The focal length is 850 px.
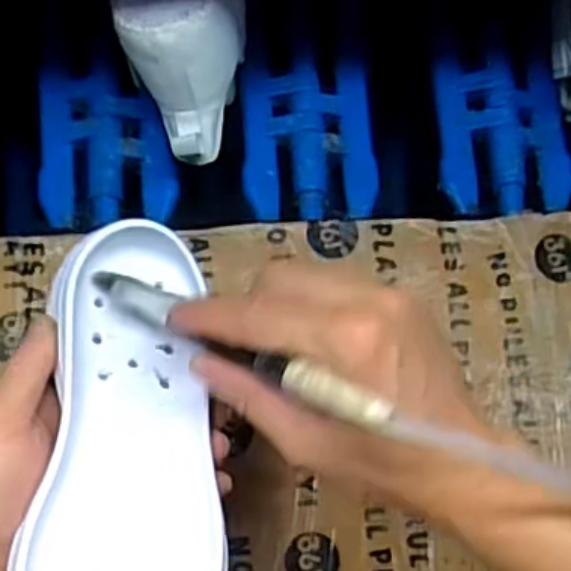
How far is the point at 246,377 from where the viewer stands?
0.350m

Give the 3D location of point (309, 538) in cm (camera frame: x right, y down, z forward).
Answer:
(1.4, 15.2, 49.3)

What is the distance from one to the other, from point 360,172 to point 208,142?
0.111 meters

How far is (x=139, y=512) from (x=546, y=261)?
0.325 meters

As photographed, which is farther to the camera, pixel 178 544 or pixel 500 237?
pixel 500 237

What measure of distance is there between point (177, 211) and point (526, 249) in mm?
236

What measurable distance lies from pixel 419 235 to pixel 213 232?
133mm

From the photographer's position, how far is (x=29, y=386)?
379 mm

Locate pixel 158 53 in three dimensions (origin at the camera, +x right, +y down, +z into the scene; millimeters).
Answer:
(-74, -132, 527)

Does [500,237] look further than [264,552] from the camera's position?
Yes

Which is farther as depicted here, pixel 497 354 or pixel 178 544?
pixel 497 354

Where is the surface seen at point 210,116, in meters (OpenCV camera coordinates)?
(-0.048, -0.105, 0.570)

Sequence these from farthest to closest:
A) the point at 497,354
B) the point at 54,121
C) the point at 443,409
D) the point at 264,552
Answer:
the point at 54,121, the point at 497,354, the point at 264,552, the point at 443,409

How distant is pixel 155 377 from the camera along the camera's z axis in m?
0.408

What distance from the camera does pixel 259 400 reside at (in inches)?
13.79

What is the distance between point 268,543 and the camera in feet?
1.606

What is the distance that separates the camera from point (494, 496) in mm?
328

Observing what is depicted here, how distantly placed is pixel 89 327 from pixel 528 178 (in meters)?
0.359

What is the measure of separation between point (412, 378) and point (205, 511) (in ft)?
0.385

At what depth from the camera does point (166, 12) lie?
0.524 metres

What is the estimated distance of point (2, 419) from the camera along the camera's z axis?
368 millimetres

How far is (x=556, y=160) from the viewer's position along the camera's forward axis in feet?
2.076

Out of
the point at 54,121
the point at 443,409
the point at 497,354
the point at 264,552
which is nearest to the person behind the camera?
the point at 443,409
